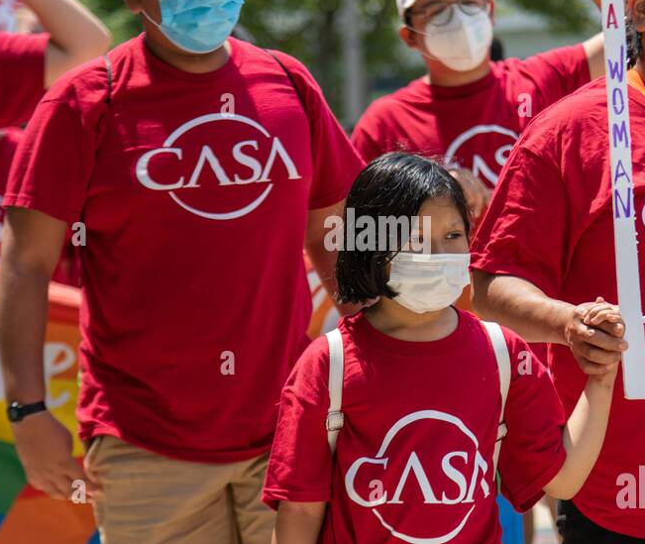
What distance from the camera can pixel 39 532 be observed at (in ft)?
16.7

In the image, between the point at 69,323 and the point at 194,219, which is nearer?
the point at 194,219

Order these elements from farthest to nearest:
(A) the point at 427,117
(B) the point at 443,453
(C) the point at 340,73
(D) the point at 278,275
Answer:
(C) the point at 340,73, (A) the point at 427,117, (D) the point at 278,275, (B) the point at 443,453

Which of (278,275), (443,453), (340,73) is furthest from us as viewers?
(340,73)

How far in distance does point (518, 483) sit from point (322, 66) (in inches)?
796

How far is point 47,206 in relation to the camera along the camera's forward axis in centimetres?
373

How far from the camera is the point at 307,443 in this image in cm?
323

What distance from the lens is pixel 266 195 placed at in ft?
12.5

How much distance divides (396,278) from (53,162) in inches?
36.2

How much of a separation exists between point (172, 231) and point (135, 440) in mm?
478

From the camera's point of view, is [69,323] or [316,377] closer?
[316,377]

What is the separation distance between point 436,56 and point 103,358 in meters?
1.60

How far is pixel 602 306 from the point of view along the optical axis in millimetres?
3104

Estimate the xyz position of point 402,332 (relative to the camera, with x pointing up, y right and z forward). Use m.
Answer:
(-0.12, 0.16, 3.33)

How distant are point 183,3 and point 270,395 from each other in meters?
0.90

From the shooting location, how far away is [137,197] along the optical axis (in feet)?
12.3

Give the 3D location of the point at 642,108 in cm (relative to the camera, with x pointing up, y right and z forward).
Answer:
(33, 65, 344)

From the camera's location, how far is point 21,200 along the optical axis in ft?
12.3

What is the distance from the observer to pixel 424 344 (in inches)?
130

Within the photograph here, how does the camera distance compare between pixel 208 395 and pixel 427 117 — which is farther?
pixel 427 117

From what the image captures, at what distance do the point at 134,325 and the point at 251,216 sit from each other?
14.0 inches

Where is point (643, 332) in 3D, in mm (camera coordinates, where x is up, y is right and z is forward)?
(-115, 610, 3210)

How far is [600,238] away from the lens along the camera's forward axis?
11.2 feet
